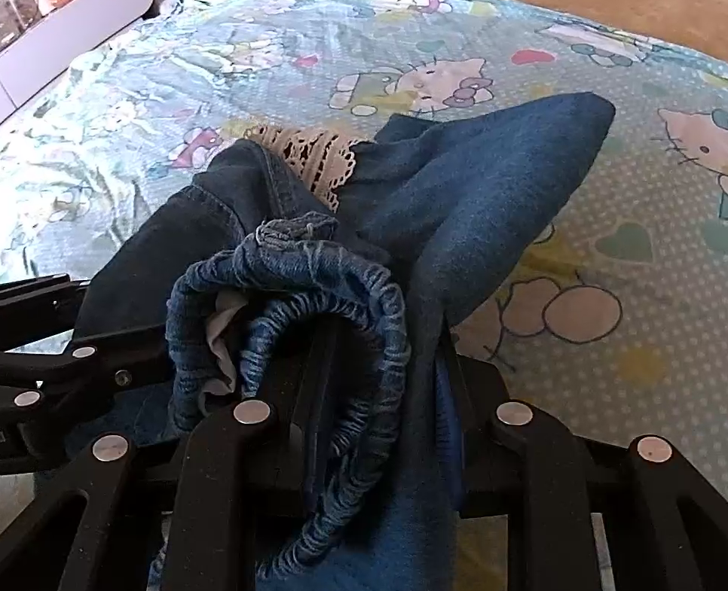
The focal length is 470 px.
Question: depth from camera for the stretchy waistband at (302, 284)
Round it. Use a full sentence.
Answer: The range from the camera to the stretchy waistband at (302, 284) is 11 centimetres.

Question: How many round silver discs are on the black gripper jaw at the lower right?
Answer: There are two silver discs on it.

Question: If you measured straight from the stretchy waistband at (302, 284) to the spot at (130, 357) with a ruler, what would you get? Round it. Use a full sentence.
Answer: The spot at (130, 357) lies at a distance from the stretchy waistband at (302, 284) of about 6 centimetres.

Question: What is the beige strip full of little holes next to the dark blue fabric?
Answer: lace trim

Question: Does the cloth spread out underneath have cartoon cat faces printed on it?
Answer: Yes, it has cartoon cat faces printed on it.

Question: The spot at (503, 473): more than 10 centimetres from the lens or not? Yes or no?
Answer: No

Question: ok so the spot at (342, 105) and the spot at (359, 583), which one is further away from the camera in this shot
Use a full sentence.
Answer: Of the spot at (342, 105) and the spot at (359, 583), the one with the larger depth is the spot at (342, 105).

